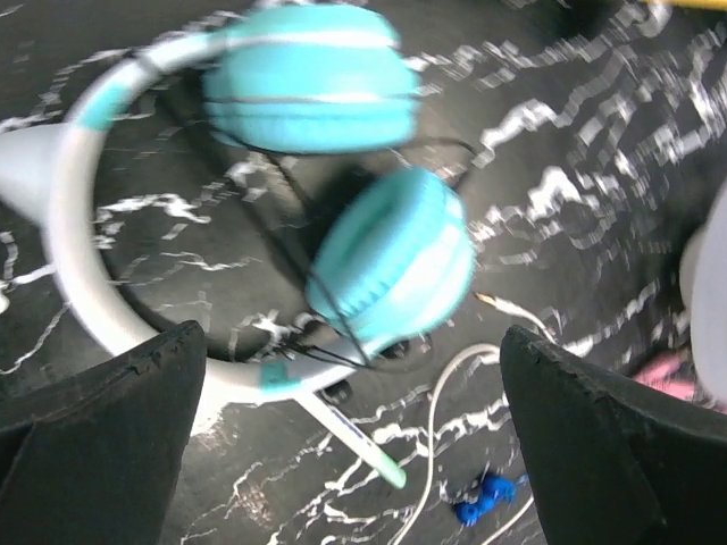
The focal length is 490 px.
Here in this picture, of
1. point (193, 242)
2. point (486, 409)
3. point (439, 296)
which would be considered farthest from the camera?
point (486, 409)

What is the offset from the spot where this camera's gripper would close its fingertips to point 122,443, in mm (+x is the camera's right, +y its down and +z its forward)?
(-45, 15, -52)

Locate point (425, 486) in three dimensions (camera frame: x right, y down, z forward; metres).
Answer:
(0.045, 0.155, 0.352)

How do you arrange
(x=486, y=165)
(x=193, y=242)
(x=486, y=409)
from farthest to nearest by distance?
(x=486, y=409) → (x=486, y=165) → (x=193, y=242)

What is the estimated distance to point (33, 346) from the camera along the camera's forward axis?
24.0cm

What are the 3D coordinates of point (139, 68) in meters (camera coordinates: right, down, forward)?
(-0.087, -0.079, 0.189)

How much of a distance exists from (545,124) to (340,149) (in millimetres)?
174

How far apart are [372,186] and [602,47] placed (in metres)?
0.18

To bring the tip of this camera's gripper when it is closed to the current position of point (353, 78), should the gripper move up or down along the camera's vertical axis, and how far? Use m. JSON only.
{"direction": "up", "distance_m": 0.093}

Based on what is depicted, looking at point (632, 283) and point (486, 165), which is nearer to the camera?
point (486, 165)

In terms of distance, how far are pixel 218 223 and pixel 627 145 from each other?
277 millimetres

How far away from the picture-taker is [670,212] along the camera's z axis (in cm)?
36.8

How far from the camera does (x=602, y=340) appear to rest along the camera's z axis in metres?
0.38

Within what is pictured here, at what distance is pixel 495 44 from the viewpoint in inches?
11.21

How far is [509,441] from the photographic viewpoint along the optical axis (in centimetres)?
37.0

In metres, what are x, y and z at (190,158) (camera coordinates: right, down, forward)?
(-0.086, -0.057, 0.243)

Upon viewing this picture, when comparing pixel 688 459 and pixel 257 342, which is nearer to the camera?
pixel 688 459

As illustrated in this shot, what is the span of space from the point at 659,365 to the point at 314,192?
1.043 ft

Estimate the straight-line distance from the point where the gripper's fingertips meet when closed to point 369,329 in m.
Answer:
0.08

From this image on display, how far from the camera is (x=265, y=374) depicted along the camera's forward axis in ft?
0.85

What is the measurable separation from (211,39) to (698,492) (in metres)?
0.20

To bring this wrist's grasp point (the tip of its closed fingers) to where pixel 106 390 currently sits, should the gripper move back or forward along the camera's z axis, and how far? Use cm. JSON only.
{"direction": "back", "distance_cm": 5.8}

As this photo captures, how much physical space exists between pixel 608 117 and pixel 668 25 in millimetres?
72

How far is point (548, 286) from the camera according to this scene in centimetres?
34.4

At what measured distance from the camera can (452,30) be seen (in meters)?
0.27

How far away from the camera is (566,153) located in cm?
32.1

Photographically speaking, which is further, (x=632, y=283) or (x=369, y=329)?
(x=632, y=283)
